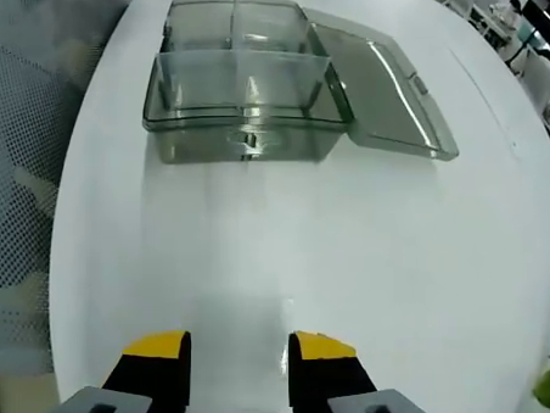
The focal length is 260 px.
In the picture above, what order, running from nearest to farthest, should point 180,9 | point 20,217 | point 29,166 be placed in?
point 20,217, point 29,166, point 180,9

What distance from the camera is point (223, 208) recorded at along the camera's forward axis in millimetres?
153

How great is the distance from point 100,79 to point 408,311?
0.314 meters

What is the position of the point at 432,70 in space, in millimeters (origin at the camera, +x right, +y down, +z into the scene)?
(237, -198, 287)

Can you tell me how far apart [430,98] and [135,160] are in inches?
10.13

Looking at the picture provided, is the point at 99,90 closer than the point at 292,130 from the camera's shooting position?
No

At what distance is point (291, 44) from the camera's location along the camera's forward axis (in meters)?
0.211

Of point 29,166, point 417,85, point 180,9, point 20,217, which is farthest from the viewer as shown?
point 417,85

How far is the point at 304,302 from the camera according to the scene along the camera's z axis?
0.466ft

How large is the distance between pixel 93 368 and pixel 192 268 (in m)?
0.091

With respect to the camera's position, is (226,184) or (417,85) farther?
(417,85)

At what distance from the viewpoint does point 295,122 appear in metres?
0.130

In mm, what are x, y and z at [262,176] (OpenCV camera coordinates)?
(-8, -20, 166)

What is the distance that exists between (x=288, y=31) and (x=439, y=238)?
228mm

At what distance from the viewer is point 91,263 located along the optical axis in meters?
0.124

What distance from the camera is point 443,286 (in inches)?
6.48

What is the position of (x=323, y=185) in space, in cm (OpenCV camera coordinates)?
(3.3, -1.4, 17.3)

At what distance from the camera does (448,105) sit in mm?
258

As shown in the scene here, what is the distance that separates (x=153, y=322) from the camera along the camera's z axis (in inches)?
4.76

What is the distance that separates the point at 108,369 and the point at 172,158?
0.449 feet

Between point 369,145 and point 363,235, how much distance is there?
5.8 cm

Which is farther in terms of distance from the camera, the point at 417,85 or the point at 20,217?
the point at 417,85

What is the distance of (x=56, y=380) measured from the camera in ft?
0.292
